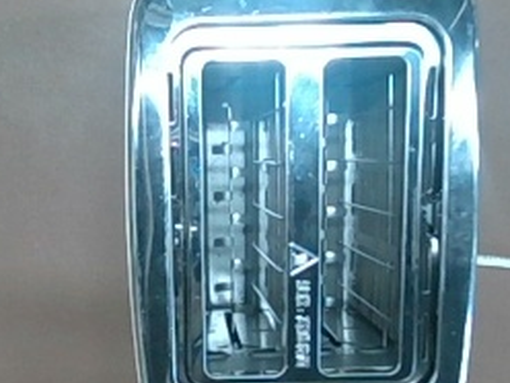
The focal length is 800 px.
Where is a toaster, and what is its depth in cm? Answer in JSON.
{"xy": [303, 200], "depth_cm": 35.2}
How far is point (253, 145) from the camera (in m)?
0.402
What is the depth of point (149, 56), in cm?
34.2
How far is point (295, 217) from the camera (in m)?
0.353
